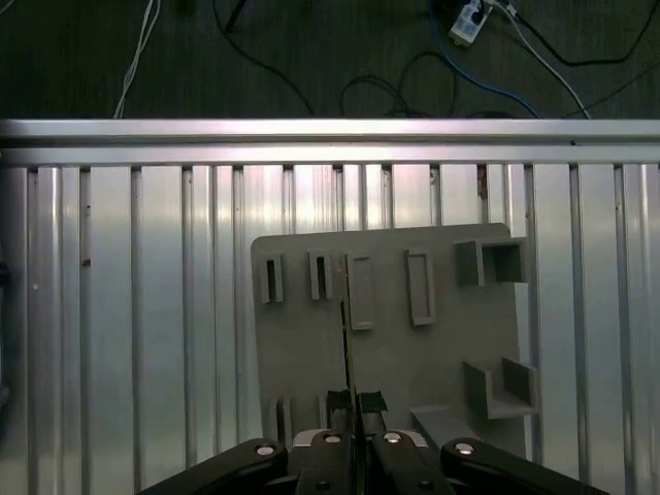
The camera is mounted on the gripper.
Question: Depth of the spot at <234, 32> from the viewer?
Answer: Its depth is about 118.3 cm.

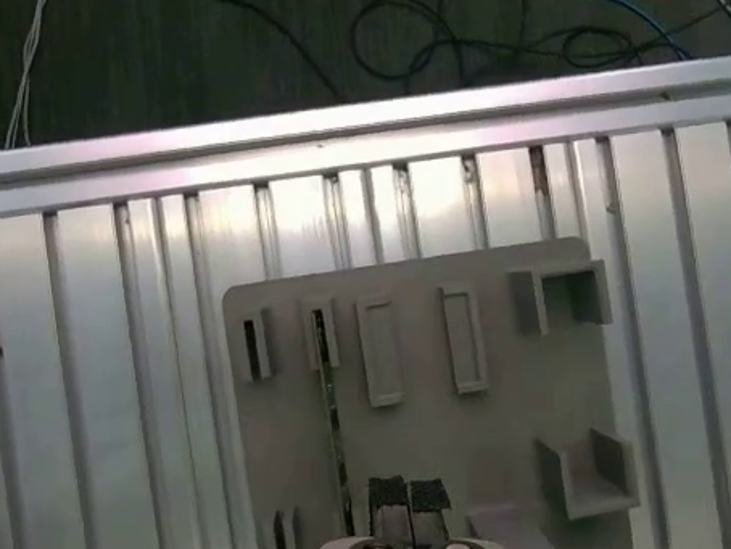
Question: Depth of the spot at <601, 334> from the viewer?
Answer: Its depth is about 36.2 cm.

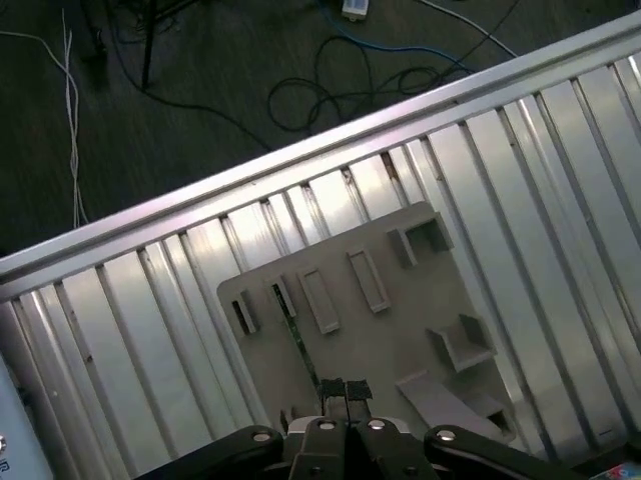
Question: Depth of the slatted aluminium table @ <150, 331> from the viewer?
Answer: Its depth is about 35.5 cm.

